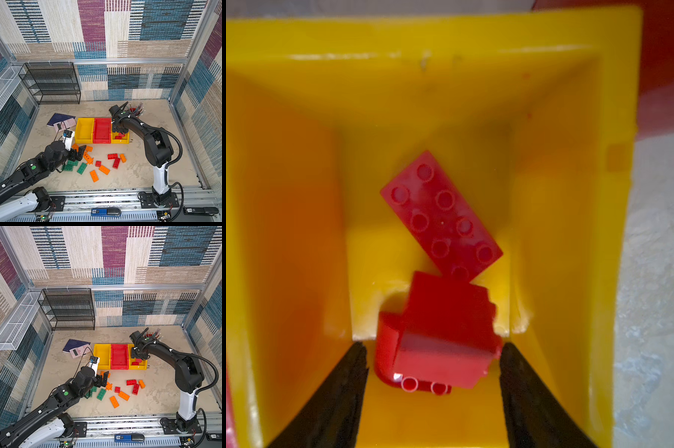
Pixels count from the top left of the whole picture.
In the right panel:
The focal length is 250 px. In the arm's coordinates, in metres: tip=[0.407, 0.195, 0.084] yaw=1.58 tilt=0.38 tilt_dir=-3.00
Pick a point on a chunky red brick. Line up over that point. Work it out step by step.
Chunky red brick: at (443, 333)
Going straight down, the gripper lands at: (431, 351)
Gap right in the picture ≈ 0.005 m
Gap up in the picture ≈ 0.006 m
Picture right, in the arm's axes = (cos(yaw), sin(yaw)) = (cos(1.58), sin(1.58)) = (-0.009, 1.000)
Picture up, in the arm's axes = (-sin(yaw), cos(yaw)) = (-1.000, -0.009)
Move = gap right · picture right + gap up · picture up = 0.005 · (-0.009, 1.000) + 0.006 · (-1.000, -0.009) = (-0.006, 0.005) m
Goal = tip + move = (0.407, 0.195) + (-0.006, 0.005) = (0.401, 0.200) m
Length of the move = √((-0.006)² + 0.005²) = 0.008 m
Lined up before the move (within 0.02 m)? 0.008 < 0.02, so yes
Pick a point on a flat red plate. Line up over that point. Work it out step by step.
Flat red plate: at (441, 217)
Going straight down, the gripper lands at: (431, 351)
Gap right in the picture ≈ 0.003 m
Gap up in the picture ≈ 0.049 m
Picture right, in the arm's axes = (cos(yaw), sin(yaw)) = (cos(1.58), sin(1.58)) = (-0.009, 1.000)
Picture up, in the arm's axes = (-sin(yaw), cos(yaw)) = (-1.000, -0.009)
Move = gap right · picture right + gap up · picture up = 0.003 · (-0.009, 1.000) + 0.049 · (-1.000, -0.009) = (-0.049, 0.003) m
Goal = tip + move = (0.407, 0.195) + (-0.049, 0.003) = (0.358, 0.198) m
Length of the move = √((-0.049)² + 0.003²) = 0.049 m
Lined up before the move (within 0.02 m)? 0.049 ≥ 0.02, so no
